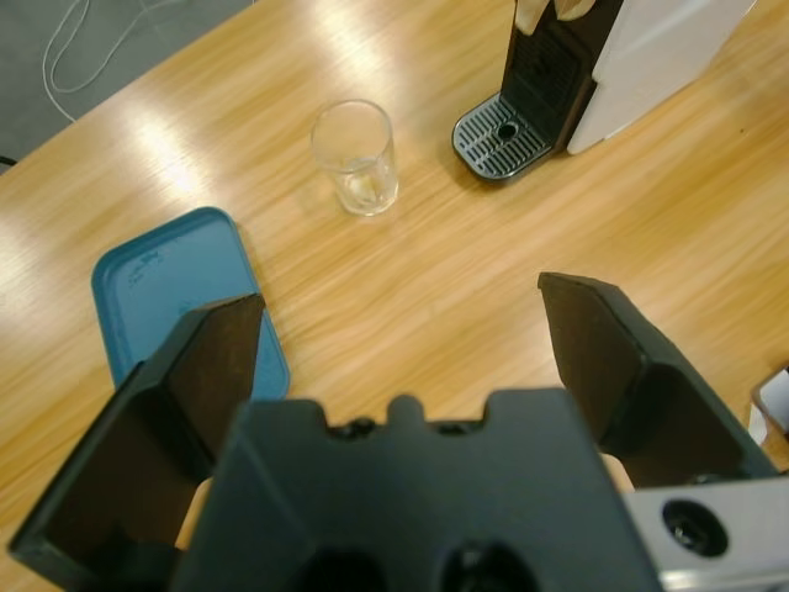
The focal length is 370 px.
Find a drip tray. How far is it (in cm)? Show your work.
Location: (494, 138)
Edge pixels: (467, 113), (523, 169)
Size in pixels = sqrt((523 - 467)**2 + (169 - 113)**2) = 79 px
Physical size ~ 8.3 cm
Distance = focal length * physical size / size in pixels = 370 * 8.3 / 79 = 38.9 cm
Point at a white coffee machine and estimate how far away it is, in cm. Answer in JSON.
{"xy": [584, 74], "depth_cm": 27.5}
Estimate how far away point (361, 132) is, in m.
0.356
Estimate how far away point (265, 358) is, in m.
0.365
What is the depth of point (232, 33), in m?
0.458
